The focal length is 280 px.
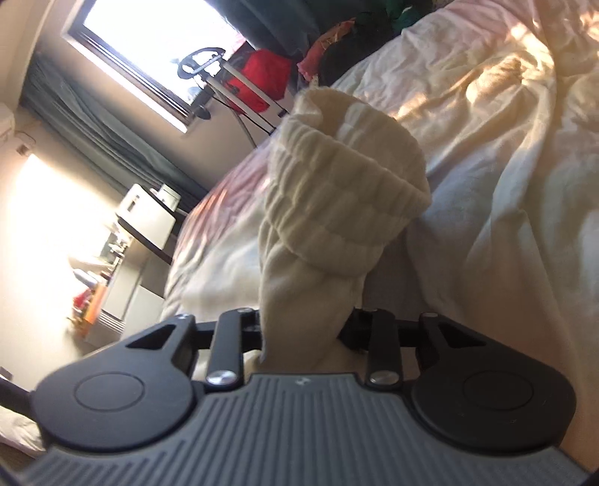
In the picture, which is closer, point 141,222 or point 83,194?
point 141,222

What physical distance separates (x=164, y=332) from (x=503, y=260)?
0.194m

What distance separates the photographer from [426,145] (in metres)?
0.279

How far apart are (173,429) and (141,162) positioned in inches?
87.16

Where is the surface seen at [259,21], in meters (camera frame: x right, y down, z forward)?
(-0.252, -1.168, 1.188)

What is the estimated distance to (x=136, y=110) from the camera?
63.30 inches

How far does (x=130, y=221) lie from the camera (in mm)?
1330

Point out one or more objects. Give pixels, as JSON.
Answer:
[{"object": "window", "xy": [157, 48]}]

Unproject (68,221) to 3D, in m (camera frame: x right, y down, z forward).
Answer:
(-1.653, -0.092, 1.420)

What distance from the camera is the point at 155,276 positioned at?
1519 millimetres

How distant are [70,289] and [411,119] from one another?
1.808 metres

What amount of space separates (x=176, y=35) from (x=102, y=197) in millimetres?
1329

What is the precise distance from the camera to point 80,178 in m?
1.624

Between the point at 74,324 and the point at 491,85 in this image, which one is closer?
the point at 491,85

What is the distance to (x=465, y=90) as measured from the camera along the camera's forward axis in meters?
0.281

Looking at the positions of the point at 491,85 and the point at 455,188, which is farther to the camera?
the point at 491,85

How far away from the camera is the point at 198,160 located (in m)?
1.909

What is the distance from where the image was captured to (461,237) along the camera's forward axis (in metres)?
0.190
